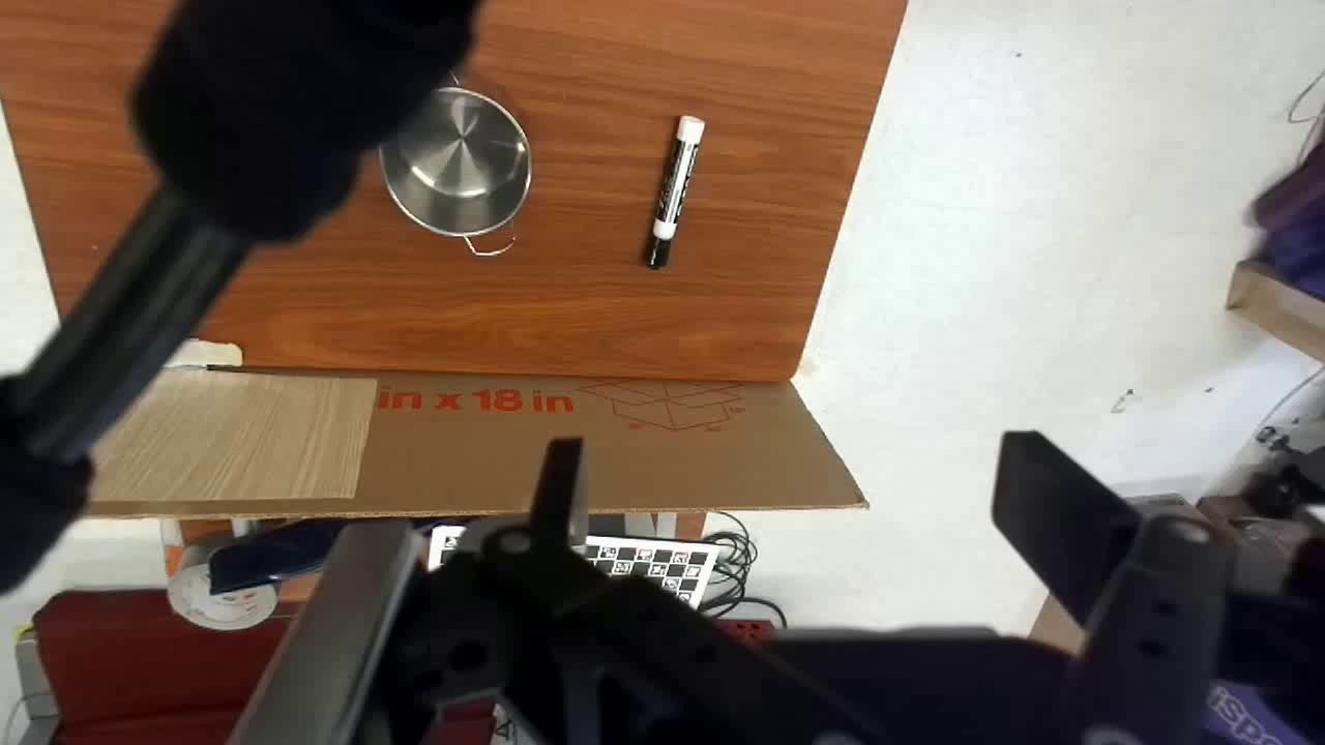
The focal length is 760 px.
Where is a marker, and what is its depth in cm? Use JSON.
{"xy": [692, 125], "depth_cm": 55.6}
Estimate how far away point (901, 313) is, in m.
1.456
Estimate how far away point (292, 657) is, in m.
0.087
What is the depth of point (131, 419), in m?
0.553
